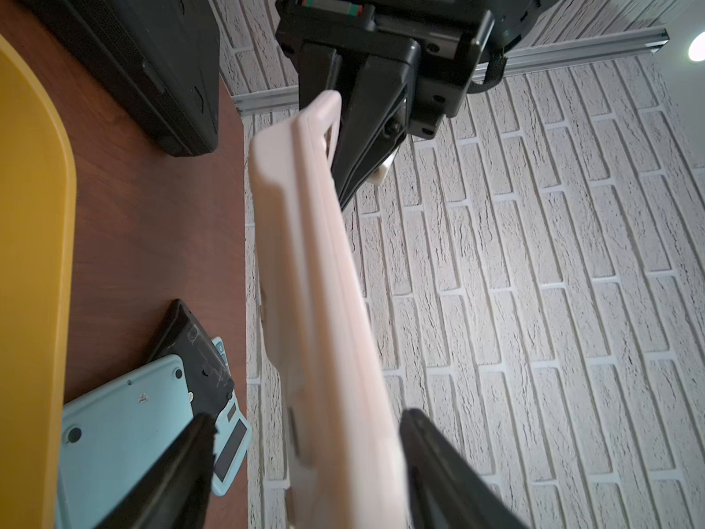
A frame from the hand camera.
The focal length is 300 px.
What's the distance from my viewpoint to pixel 111,208?
[A] 44.3 cm
[B] 22.2 cm
B
Compare pixel 94,405 with pixel 406,30: which one is closer to the camera?
[A] pixel 406,30
[B] pixel 94,405
A
Report the depth value at pixel 345,152.
[A] 9.5 cm
[B] 13.5 cm
[C] 4.7 cm
[D] 6.6 cm
B
Estimate the real-world distance between pixel 406,30 and pixel 269,414.
[A] 85.3 cm
[B] 43.4 cm
[C] 119.6 cm
[D] 60.9 cm
D
What is the depth value of pixel 269,414?
[A] 36.6 cm
[B] 23.2 cm
[C] 57.6 cm
C
Distance from pixel 94,405 to pixel 345,152?
[A] 41.1 cm
[B] 78.8 cm
[C] 21.4 cm
C
Compare the depth of pixel 1,296 and pixel 526,193. Which is farther?
[A] pixel 526,193
[B] pixel 1,296
A
What is the true 3D distance from pixel 526,193 to pixel 1,296?
[A] 150.7 cm
[B] 79.1 cm
B
